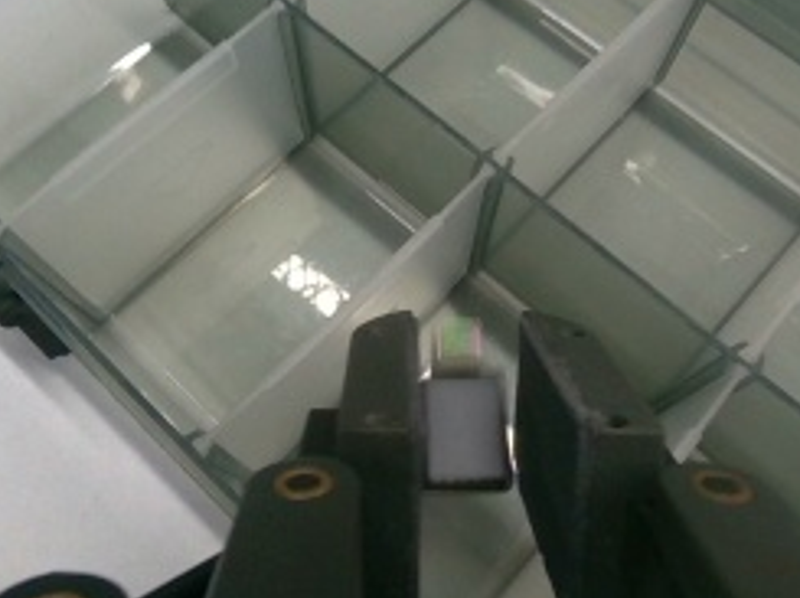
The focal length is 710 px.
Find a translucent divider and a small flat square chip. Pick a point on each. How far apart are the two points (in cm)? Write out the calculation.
Translucent divider: pixel (324, 364), depth ≈ 9.8 cm
Small flat square chip: pixel (465, 432), depth ≈ 9.8 cm
Difference in the image plane ≈ 2.2 cm
Depth difference = 9.8 - 9.8 = 0.0 cm
Total distance = √(difference in the image plane² + depth difference²) = √(2.2² + 0.0²) = 2.2 cm
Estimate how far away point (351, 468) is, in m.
0.073
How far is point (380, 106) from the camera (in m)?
0.126
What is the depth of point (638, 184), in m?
0.157
